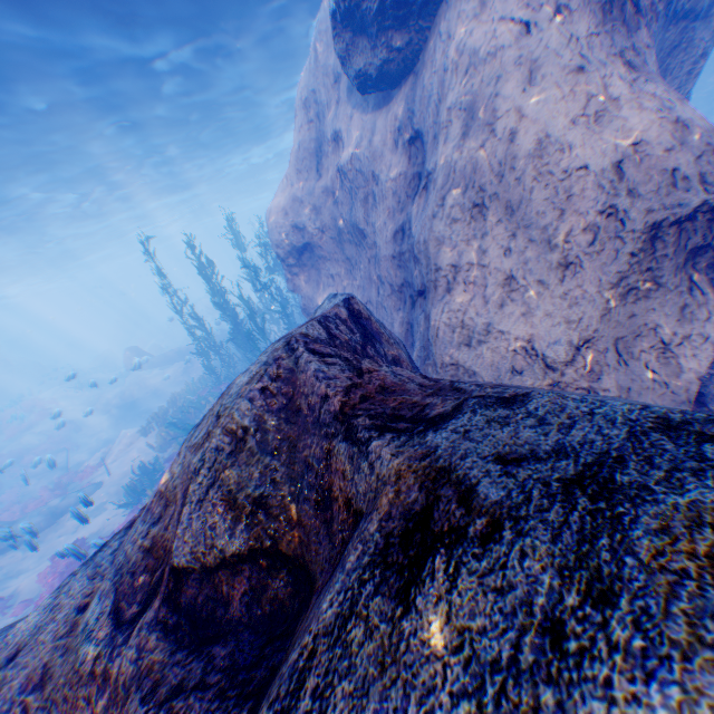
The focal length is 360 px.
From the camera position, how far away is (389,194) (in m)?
7.40

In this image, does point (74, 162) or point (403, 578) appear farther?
point (74, 162)

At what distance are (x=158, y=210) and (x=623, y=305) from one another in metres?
38.3

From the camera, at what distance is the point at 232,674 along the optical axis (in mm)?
1976

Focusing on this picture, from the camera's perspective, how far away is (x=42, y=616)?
2883 millimetres

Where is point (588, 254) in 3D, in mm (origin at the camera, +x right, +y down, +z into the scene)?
(2784, -1228, 4293)

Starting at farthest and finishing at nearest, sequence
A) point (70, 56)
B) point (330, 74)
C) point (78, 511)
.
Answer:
1. point (70, 56)
2. point (330, 74)
3. point (78, 511)

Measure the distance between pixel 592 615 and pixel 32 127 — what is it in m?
18.3

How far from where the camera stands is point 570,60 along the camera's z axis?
4.34 meters

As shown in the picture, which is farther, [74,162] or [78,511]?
[74,162]

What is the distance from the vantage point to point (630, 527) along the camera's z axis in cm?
101

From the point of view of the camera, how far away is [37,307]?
7562cm

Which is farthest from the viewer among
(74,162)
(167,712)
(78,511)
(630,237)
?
(74,162)

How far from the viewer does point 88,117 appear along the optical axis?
13.0 metres

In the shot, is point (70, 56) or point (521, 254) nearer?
point (521, 254)

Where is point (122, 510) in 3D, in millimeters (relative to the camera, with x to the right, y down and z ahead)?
(-8752, 5717, 13305)

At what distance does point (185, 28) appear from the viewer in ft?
34.7

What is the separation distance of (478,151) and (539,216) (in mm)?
1287

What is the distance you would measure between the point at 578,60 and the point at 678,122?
138 centimetres

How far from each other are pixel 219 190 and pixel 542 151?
1498 inches

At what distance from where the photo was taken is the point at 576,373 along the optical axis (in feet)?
14.5

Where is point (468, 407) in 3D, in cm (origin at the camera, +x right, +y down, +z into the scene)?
(68, 31, 219)

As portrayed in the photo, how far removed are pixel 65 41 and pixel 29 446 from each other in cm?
2478
